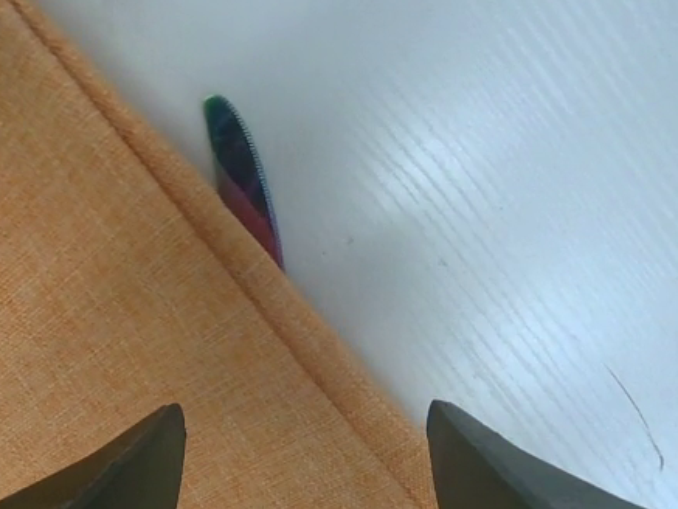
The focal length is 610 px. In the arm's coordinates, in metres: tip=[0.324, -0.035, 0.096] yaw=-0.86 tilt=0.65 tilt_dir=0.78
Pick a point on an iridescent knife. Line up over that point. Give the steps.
Iridescent knife: pixel (241, 183)
Going straight down, the gripper lands at: (317, 351)
Offset right in the picture: about -0.027 m
Offset up in the picture: about 0.059 m
Picture right, in the arm's axes = (cos(yaw), sin(yaw)) = (cos(-0.86), sin(-0.86)) = (0.652, -0.758)
Picture up, in the arm's axes = (-sin(yaw), cos(yaw)) = (0.758, 0.652)
Move = offset right * picture right + offset up * picture up = -0.027 * (0.652, -0.758) + 0.059 * (0.758, 0.652) = (0.027, 0.059) m
Target = tip + move = (0.324, -0.035) + (0.027, 0.059) = (0.351, 0.024) m
Length of the move = sqrt(0.027^2 + 0.059^2) = 0.065 m
Lined up to begin with (within 0.02 m)? 0.065 >= 0.02, so no
